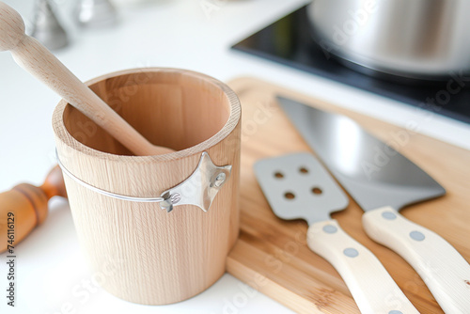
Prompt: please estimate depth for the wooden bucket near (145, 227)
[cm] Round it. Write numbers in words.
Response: forty-eight centimetres

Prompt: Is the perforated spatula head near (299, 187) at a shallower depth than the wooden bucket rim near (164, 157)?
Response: no

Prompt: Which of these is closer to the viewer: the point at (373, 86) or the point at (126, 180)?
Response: the point at (126, 180)

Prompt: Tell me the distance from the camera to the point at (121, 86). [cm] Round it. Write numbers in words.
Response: fifty-four centimetres

